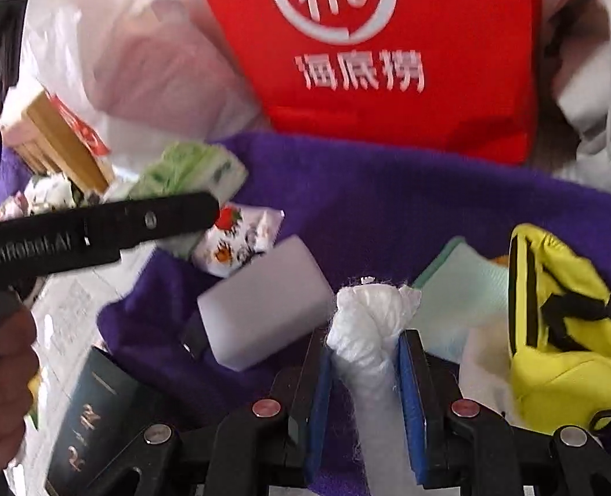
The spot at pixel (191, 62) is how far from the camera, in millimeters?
I'd estimate 284 mm.
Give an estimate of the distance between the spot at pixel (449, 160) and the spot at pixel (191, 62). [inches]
~9.4 in
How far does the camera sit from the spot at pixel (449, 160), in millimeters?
The depth is 217 mm.
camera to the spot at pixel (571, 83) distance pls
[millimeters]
That's 164 mm.
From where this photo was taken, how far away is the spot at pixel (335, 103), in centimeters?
Depth: 25.4 cm.
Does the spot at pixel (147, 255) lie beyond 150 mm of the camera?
yes
